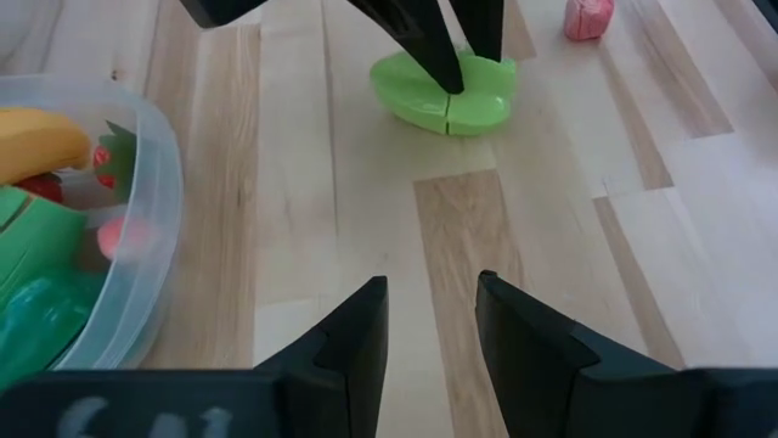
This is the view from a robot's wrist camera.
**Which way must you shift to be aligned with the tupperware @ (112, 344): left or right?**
left

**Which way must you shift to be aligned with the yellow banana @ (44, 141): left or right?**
left

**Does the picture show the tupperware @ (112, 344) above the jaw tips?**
No.

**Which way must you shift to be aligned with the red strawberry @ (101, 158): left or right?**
left

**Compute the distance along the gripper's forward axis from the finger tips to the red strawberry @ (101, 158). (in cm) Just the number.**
9.7

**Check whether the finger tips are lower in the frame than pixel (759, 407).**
No.

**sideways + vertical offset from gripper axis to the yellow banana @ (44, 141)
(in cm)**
17.8 to the left and 2.8 up

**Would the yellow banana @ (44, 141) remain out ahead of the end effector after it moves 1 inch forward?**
Yes.

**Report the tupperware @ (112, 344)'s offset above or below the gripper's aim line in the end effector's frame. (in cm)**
4.0 down

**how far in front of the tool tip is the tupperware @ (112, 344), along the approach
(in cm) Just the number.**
2.8

